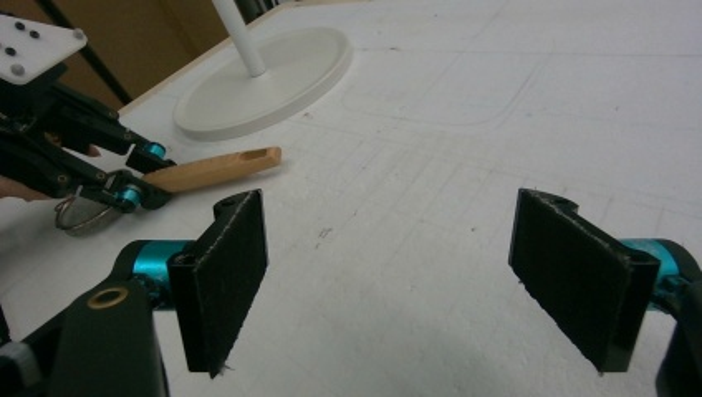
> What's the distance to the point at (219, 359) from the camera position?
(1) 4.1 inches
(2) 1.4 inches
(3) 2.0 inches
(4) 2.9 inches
(4)
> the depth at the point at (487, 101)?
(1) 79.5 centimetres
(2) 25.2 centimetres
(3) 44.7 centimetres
(2)
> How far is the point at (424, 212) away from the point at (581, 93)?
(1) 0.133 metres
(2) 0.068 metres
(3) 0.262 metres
(1)
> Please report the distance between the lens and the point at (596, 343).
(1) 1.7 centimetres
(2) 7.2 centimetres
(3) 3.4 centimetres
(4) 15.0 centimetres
(2)
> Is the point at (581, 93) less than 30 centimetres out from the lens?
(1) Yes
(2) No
(1)
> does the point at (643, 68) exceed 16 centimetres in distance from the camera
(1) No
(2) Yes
(2)
